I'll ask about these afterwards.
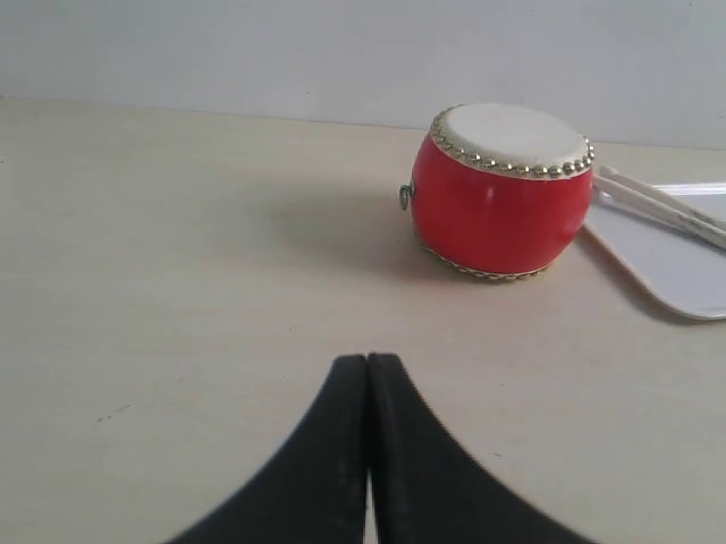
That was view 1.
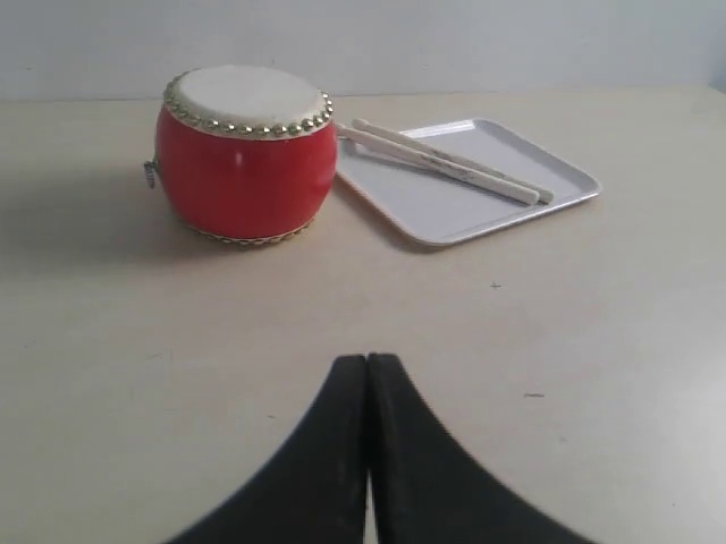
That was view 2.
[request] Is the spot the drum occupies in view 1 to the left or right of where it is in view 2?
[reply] right
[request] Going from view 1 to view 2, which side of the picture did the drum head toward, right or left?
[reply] left
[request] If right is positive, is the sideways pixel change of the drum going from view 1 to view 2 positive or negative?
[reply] negative
